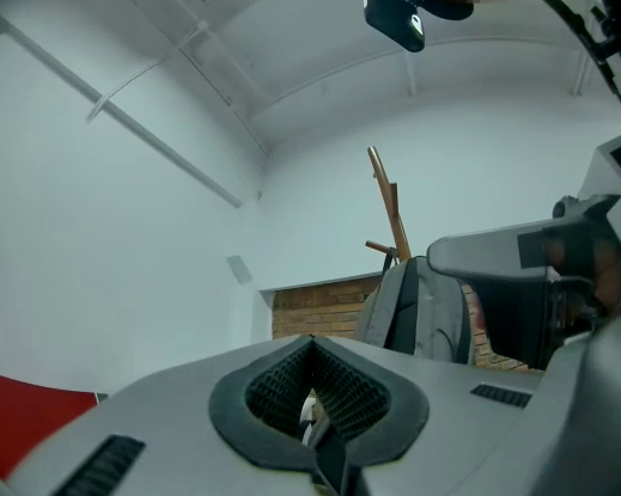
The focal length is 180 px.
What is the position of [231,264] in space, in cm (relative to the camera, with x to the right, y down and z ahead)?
(-59.2, 12.6, 129.3)

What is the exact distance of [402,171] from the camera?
1.152 meters

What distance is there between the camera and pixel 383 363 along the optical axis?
0.222 ft

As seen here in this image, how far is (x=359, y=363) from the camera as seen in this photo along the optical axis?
7.1cm

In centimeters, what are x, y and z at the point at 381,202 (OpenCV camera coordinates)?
(47.1, -30.5, 115.0)

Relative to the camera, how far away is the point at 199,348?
0.908 meters

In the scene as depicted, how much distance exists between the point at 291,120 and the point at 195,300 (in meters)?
1.923

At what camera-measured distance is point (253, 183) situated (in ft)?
5.337

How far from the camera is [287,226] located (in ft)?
4.712

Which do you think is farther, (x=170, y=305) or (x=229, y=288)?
(x=229, y=288)

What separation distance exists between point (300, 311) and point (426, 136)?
1.653 m

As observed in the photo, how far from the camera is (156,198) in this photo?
828 millimetres

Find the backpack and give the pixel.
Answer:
[418,310]

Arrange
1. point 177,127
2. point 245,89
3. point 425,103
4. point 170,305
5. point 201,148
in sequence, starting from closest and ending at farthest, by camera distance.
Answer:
point 170,305 < point 177,127 < point 201,148 < point 425,103 < point 245,89

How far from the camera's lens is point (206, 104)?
1.143m

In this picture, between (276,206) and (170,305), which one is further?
(276,206)

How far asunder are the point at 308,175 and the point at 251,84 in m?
1.111

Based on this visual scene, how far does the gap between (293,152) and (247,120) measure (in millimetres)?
601
